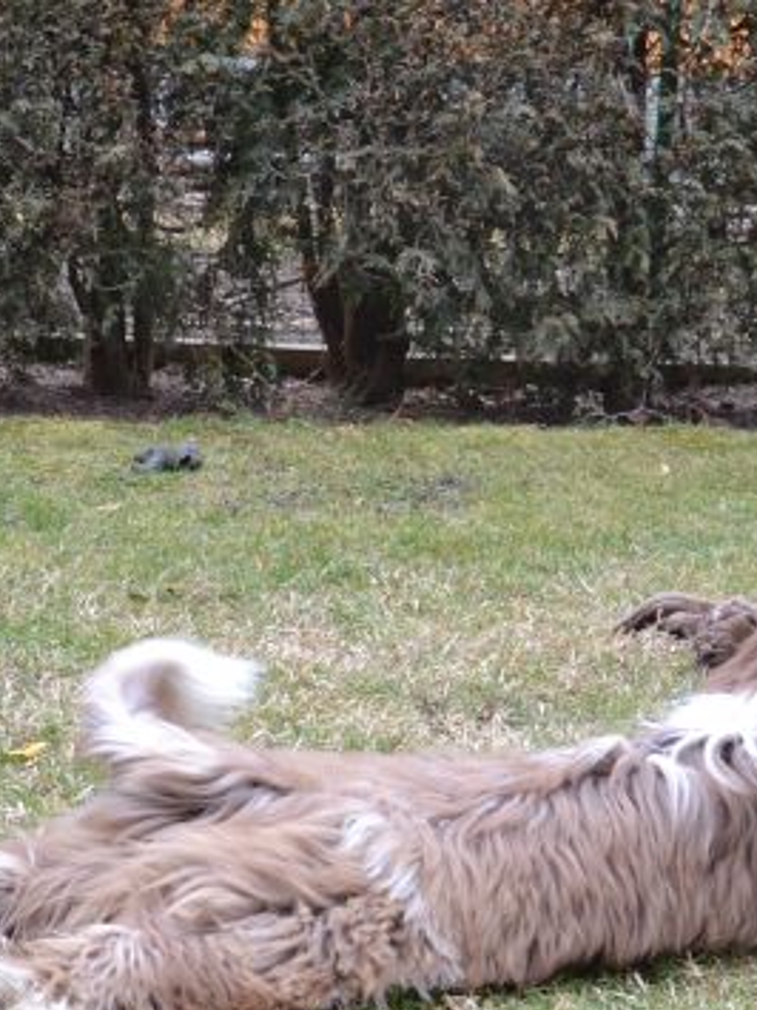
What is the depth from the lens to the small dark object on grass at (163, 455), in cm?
881.2
